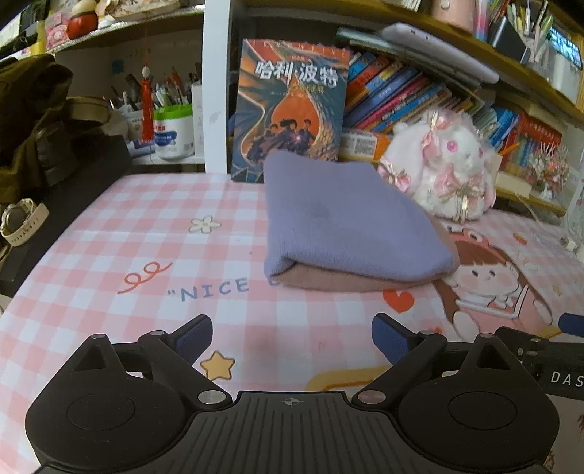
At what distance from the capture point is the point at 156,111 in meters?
0.424

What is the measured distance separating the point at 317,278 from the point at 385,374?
16.5 centimetres

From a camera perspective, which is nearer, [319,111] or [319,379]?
[319,379]

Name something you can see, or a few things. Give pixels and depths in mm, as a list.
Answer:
- pink checked desk mat (146,233): 292 mm
- purple garment (350,226): 264 mm
- upright book (292,106): 350 mm

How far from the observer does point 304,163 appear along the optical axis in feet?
1.155

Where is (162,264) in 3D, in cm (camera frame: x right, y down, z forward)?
(-13.2, 1.3, 25.6)

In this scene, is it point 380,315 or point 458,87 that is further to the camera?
point 458,87

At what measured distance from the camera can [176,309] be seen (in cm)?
21.5

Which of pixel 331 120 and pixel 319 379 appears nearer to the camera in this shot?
pixel 319 379

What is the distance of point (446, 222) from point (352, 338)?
283mm

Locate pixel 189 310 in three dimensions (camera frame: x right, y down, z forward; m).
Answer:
(-0.087, 0.050, 0.217)

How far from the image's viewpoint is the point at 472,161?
0.333 meters

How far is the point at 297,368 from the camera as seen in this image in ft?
0.612

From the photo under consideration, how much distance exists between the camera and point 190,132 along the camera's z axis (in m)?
0.454

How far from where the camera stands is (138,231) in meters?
0.295

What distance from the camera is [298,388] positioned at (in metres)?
0.173

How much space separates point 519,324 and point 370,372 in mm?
204

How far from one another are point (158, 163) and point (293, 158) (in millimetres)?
296
